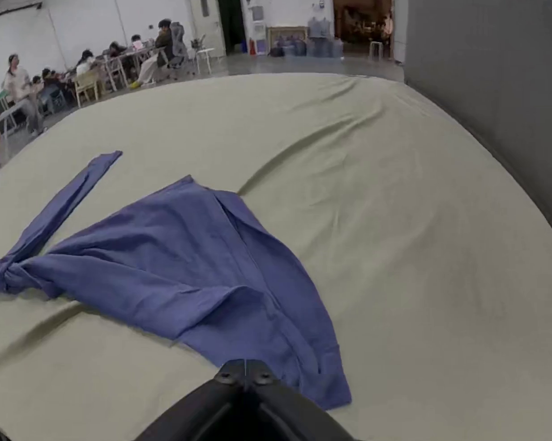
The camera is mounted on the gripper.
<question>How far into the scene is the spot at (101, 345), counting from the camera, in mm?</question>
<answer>Around 208mm</answer>
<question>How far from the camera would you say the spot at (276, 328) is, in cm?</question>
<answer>Around 23cm</answer>
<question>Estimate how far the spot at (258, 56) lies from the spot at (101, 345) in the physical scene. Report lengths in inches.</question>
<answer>Around 259in</answer>
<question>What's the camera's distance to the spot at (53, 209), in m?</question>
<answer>Around 0.38m</answer>
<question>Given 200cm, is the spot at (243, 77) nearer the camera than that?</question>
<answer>Yes</answer>
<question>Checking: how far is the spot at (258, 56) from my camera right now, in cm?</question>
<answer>Around 536cm</answer>
